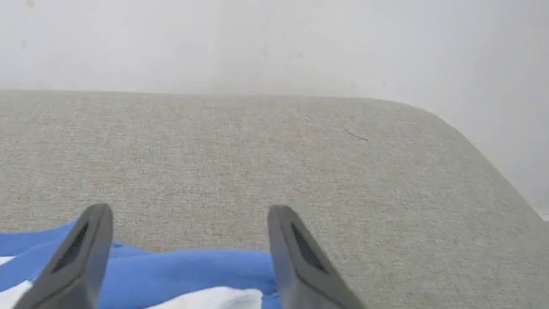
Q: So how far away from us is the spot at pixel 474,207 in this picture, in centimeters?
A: approximately 31.2 centimeters
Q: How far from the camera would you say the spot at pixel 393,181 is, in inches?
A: approximately 12.5 inches
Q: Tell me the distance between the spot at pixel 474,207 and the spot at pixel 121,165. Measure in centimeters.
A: approximately 24.7 centimeters
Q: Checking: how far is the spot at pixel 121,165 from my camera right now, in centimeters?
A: approximately 27.2 centimeters
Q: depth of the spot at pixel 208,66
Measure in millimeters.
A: approximately 511 millimeters
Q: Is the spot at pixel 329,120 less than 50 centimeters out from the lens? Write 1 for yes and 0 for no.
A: 1
